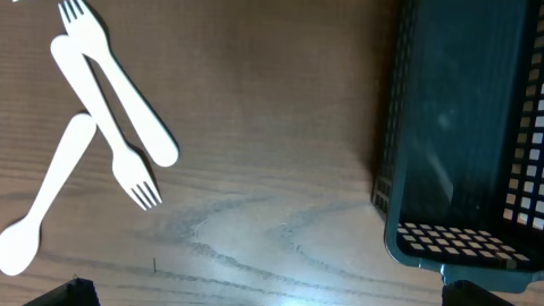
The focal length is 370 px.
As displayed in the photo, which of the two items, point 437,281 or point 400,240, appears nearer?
point 400,240

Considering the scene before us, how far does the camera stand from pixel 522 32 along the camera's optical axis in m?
0.305

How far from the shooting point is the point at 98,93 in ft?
1.010

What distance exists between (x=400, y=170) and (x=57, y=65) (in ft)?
0.929

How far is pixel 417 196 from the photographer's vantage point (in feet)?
1.029

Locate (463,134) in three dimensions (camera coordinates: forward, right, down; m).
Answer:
(0.311, 0.161, -0.015)

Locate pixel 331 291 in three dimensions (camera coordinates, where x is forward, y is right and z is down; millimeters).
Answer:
(320, 52, 123)

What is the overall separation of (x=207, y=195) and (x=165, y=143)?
0.057 meters

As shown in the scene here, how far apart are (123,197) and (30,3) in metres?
0.177

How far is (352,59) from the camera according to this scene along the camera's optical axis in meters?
0.309

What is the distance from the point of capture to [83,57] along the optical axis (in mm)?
306

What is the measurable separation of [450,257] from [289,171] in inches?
5.40

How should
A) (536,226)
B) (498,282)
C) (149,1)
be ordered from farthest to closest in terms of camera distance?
1. (149,1)
2. (536,226)
3. (498,282)

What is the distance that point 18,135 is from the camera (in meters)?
0.310

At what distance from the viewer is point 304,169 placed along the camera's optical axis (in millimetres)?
314

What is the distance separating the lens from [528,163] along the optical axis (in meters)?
0.282

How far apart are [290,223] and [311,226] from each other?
0.019m

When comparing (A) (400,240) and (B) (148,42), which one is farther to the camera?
(B) (148,42)

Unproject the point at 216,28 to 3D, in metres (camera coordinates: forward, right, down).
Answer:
(0.307, -0.046, -0.102)

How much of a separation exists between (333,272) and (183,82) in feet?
0.682

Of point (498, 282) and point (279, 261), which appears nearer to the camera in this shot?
point (498, 282)

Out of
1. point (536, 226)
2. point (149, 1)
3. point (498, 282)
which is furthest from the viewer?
point (149, 1)

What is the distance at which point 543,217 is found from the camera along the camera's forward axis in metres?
0.258
